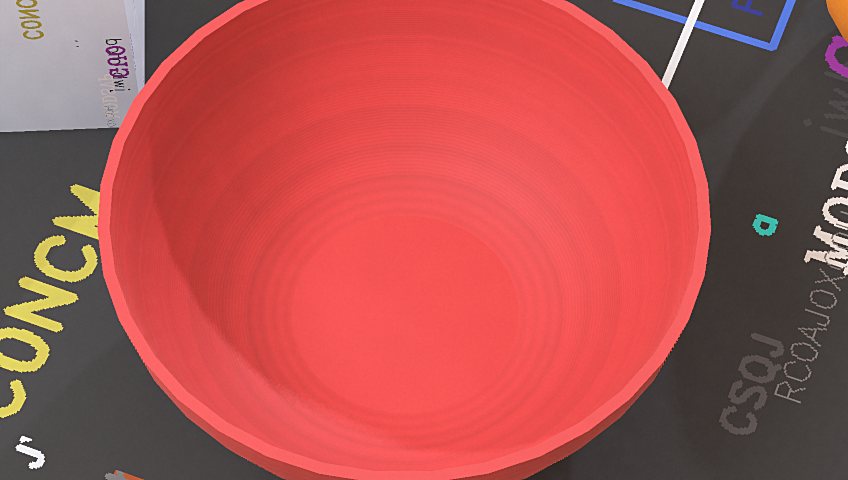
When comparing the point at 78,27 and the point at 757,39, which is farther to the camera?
the point at 757,39

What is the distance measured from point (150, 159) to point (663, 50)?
160 mm

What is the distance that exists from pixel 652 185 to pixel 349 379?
0.095 m

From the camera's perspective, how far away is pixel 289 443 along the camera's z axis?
2.221 ft

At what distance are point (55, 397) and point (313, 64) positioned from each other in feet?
0.371

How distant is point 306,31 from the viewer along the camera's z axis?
0.712 meters

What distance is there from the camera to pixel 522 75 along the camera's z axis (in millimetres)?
717

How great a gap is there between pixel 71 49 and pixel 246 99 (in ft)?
0.160

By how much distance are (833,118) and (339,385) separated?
6.42 inches

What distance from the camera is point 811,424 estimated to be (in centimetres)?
69.8

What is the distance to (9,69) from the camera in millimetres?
718

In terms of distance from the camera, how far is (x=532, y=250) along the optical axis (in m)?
0.718

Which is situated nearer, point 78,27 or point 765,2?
point 78,27

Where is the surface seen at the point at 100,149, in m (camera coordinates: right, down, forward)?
(-0.090, -0.025, 0.742)

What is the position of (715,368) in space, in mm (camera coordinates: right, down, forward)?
(78, 34, 706)

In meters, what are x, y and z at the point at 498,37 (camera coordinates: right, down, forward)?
(0.020, -0.054, 0.713)

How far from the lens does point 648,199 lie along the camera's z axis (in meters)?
0.696

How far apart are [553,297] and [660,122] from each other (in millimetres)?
58

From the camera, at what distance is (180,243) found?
0.700 metres

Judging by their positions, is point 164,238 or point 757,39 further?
point 757,39

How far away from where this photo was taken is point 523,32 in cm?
71.0
